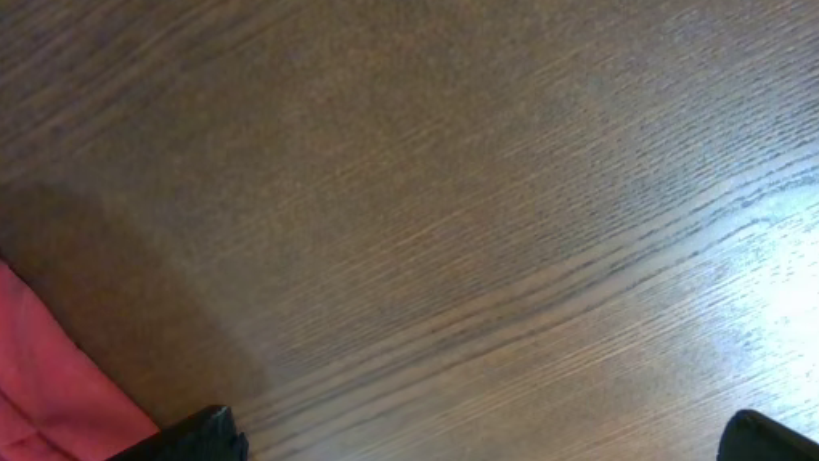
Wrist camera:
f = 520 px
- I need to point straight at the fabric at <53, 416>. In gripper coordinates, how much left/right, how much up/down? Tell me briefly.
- Move 0.172m left and 0.079m down.
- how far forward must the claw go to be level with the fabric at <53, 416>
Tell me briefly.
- Approximately 0.088m.
